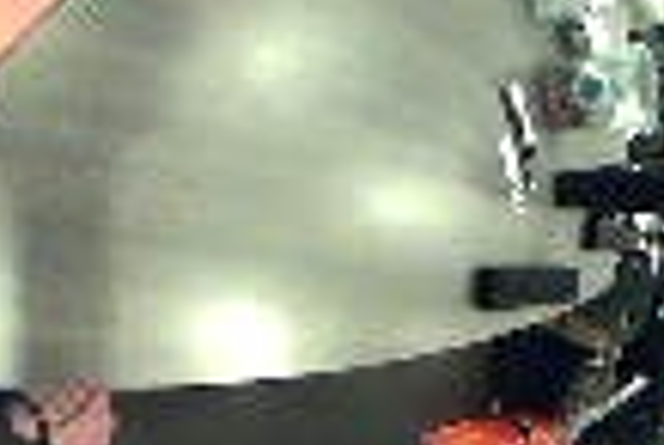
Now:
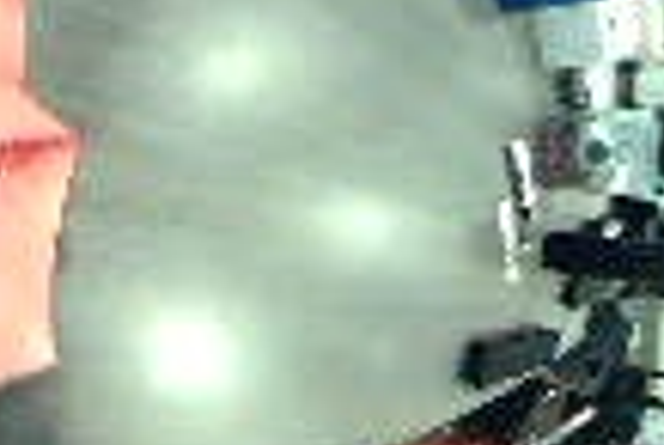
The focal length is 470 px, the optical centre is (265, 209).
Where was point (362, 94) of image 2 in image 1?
[351, 38]
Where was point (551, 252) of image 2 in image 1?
[561, 191]
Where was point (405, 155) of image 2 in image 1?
[396, 89]
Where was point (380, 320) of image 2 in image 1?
[384, 233]
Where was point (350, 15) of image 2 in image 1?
out of view
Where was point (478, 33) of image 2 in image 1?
out of view
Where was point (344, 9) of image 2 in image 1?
out of view
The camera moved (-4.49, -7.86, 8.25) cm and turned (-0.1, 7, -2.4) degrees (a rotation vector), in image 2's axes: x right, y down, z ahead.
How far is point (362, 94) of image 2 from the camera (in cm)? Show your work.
In image 1: (351, 38)
Lens distortion: too large to triangulate
Estimated depth: about 39.8 cm
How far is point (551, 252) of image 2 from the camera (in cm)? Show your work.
In image 1: (561, 191)
Lens distortion: too large to triangulate
Estimated depth: about 65.1 cm
